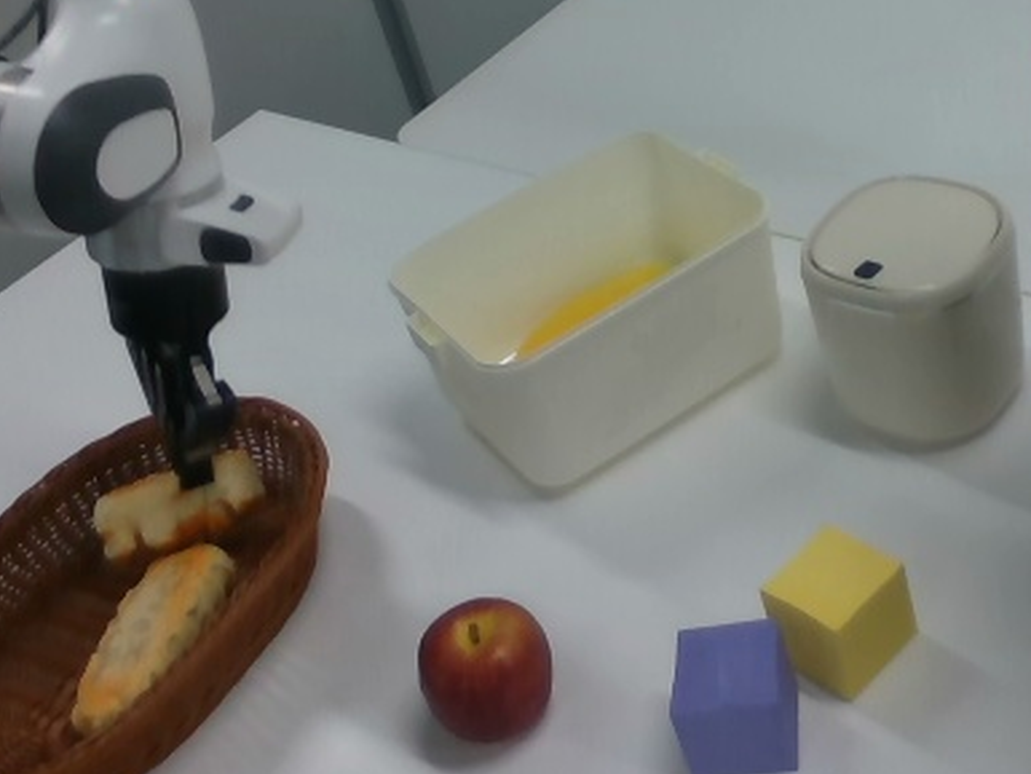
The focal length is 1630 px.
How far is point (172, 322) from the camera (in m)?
1.041
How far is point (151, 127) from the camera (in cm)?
94.1
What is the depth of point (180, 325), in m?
1.044
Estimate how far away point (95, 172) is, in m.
0.906
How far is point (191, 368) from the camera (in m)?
1.057
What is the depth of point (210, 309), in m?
1.057
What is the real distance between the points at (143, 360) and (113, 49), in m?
0.244
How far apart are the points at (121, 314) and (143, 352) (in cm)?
5.1
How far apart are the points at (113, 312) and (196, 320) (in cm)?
5.4
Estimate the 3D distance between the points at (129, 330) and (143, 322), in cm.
1.3
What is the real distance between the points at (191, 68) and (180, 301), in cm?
15.3
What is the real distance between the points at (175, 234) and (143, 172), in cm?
7.8
